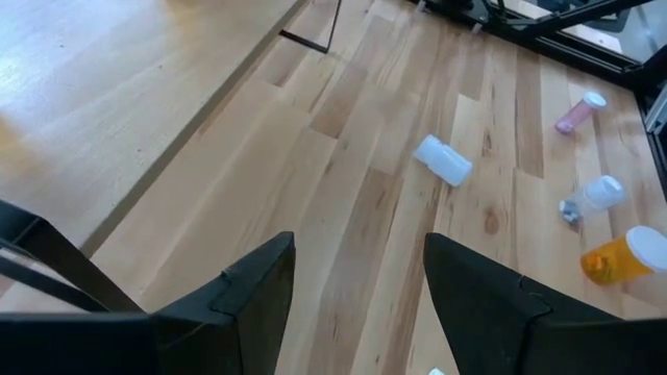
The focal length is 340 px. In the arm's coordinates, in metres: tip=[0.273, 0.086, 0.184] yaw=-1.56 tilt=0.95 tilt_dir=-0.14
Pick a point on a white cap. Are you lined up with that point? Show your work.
White cap: at (647, 241)
Going straight down, the gripper lands at: (299, 349)
Offset right in the picture ≈ 0.326 m
Offset up in the picture ≈ 0.093 m
Picture right, in the arm's axes = (cos(yaw), sin(yaw)) = (cos(-1.56), sin(-1.56)) = (0.011, -1.000)
Picture up, in the arm's axes = (-sin(yaw), cos(yaw)) = (1.000, 0.011)
Move = offset right × picture right + offset up × picture up = 0.326 × (0.011, -1.000) + 0.093 × (1.000, 0.011) = (0.097, -0.325) m
Target = tip + move = (0.273, 0.086) + (0.097, -0.325) = (0.370, -0.239) m
Distance to move = √(0.097² + (-0.325)²) = 0.339 m
Lined up (within 0.02 m)? 0.339 ≥ 0.02, so no
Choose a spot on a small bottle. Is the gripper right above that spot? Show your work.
Small bottle: at (631, 256)
Going straight down, the gripper lands at: (299, 349)
Offset right in the picture ≈ 0.310 m
Offset up in the picture ≈ 0.081 m
Picture right, in the arm's axes = (cos(yaw), sin(yaw)) = (cos(-1.56), sin(-1.56)) = (0.011, -1.000)
Picture up, in the arm's axes = (-sin(yaw), cos(yaw)) = (1.000, 0.011)
Move = offset right × picture right + offset up × picture up = 0.310 × (0.011, -1.000) + 0.081 × (1.000, 0.011) = (0.084, -0.309) m
Target = tip + move = (0.273, 0.086) + (0.084, -0.309) = (0.357, -0.223) m
Distance to move = √(0.084² + (-0.309)²) = 0.320 m
Lined up (within 0.02 m)? 0.320 ≥ 0.02, so no
